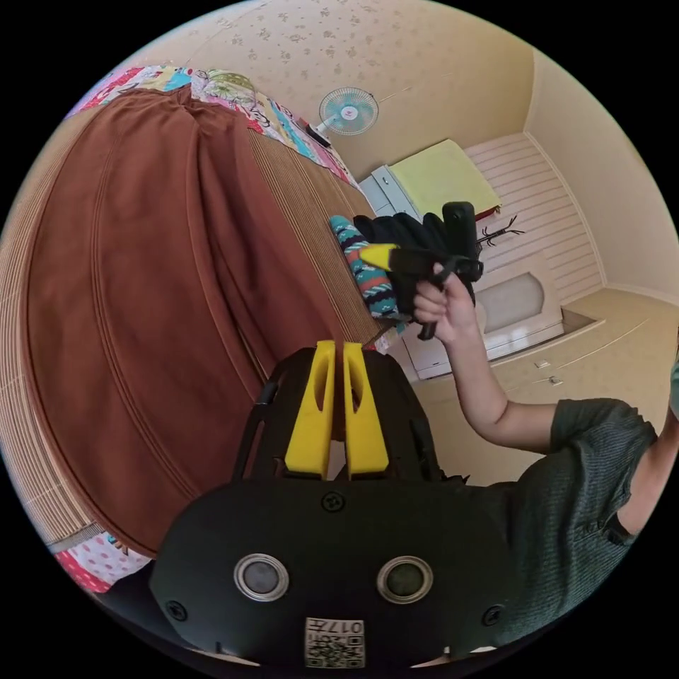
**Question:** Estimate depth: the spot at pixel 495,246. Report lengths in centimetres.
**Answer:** 190.3

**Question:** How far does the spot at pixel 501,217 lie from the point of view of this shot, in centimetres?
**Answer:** 172.1

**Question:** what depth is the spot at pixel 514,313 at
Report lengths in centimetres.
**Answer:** 207.7

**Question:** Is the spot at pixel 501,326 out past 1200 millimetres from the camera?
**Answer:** Yes

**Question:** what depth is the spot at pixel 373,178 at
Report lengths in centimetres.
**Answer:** 192.0

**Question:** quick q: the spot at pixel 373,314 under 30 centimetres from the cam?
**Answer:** No

